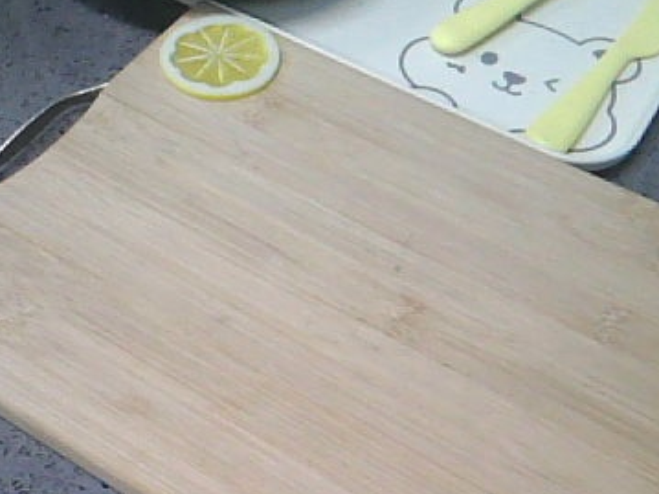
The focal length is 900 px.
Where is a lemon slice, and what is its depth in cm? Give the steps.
Position in the image: (215, 57)
Edge pixels: (160, 56), (279, 56)
Apparent size = 279 - 160 = 119 px
Physical size ≈ 5.8 cm
Distance = focal length · physical size / apparent size = 900 · 5.8 / 119 = 43.9 cm
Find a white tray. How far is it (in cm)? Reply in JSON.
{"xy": [371, 13], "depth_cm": 49.3}
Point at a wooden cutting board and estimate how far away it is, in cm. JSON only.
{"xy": [318, 314], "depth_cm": 37.0}
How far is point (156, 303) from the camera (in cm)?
37.0
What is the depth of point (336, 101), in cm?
43.6
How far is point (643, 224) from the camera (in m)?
0.399
